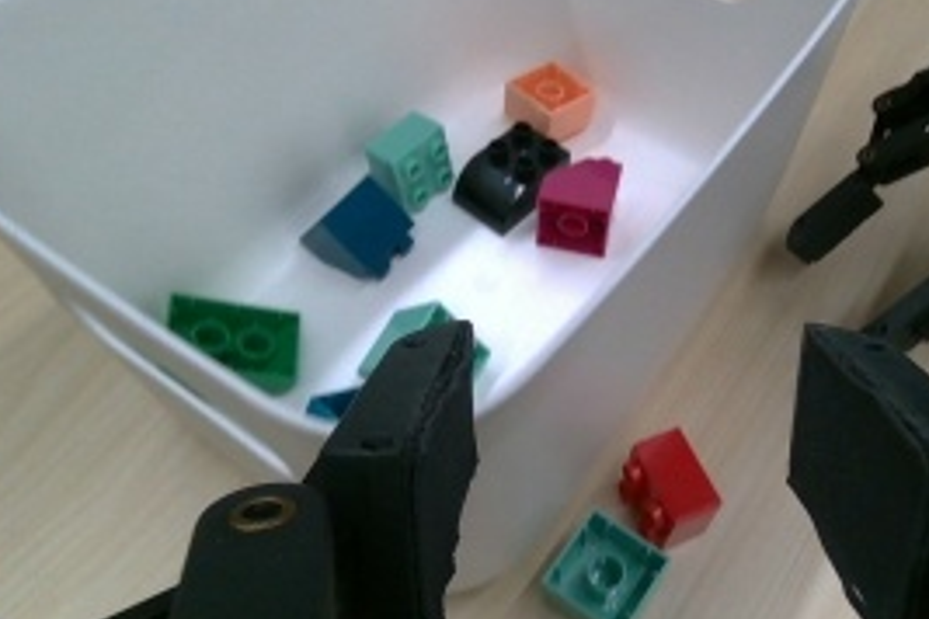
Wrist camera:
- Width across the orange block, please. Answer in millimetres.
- Around 42mm.
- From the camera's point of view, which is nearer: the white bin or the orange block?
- The white bin.
